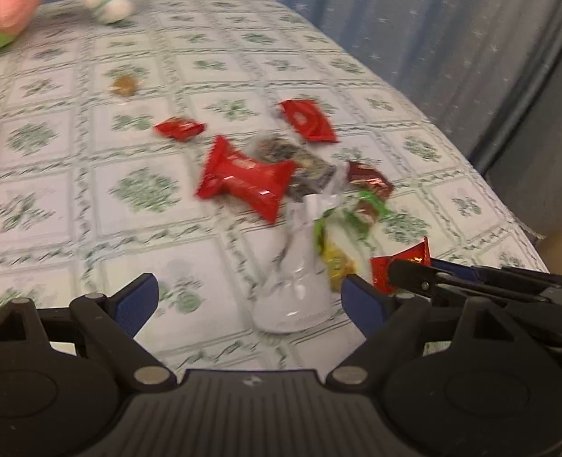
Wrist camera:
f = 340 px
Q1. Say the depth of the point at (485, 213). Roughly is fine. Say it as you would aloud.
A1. Three hundred thirty-one millimetres.

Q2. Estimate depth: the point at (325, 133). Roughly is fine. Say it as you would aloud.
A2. Three hundred twenty-seven millimetres.

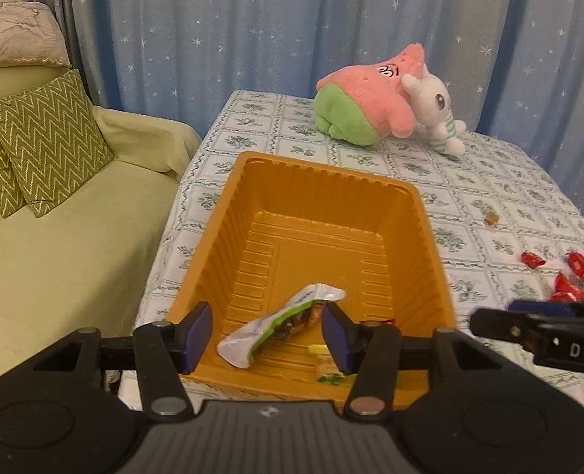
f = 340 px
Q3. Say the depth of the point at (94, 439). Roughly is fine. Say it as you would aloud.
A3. Forty-five millimetres.

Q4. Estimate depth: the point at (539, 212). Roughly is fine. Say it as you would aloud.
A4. Five hundred twenty-five millimetres.

